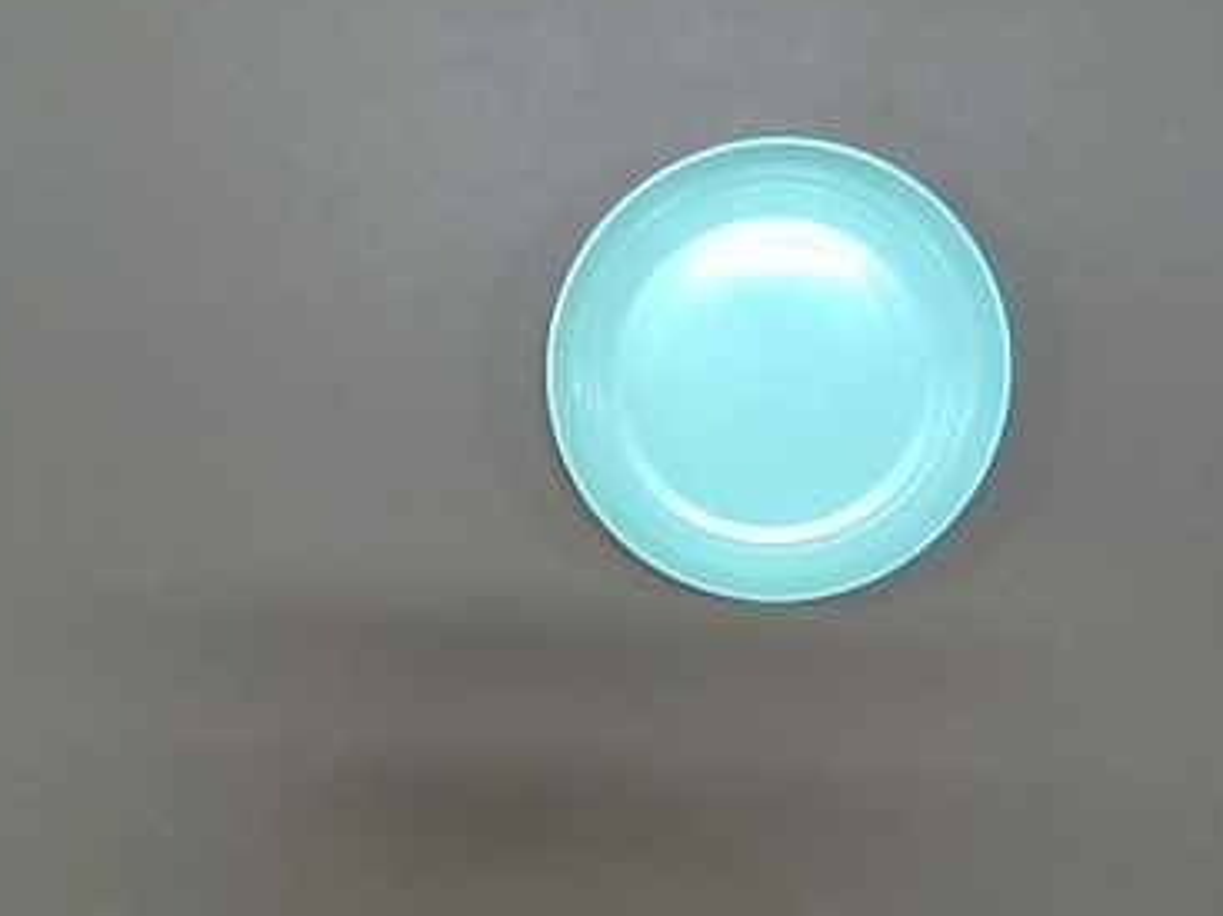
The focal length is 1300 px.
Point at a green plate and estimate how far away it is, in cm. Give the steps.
Position in the image: (781, 358)
Opposite edges: (613, 533), (941, 206)
Apparent size = √((941 − 613)² + (533 − 206)²) = 463 px
Real size ≈ 19.6 cm
Depth = focal length × real size ÷ apparent size = 1300 × 19.6 ÷ 463 = 55.0 cm
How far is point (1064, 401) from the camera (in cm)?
57.6
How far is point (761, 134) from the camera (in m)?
0.563
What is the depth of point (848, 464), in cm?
57.3
